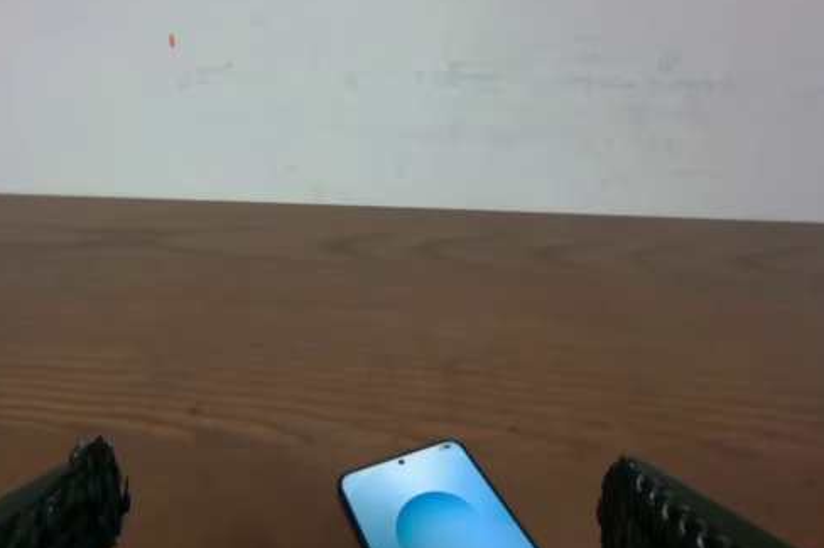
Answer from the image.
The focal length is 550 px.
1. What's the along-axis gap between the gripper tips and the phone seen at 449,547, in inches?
4.2 in
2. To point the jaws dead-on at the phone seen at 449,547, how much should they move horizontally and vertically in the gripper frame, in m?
0.041 m to the right and 0.147 m down
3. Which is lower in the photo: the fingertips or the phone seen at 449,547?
the phone seen at 449,547
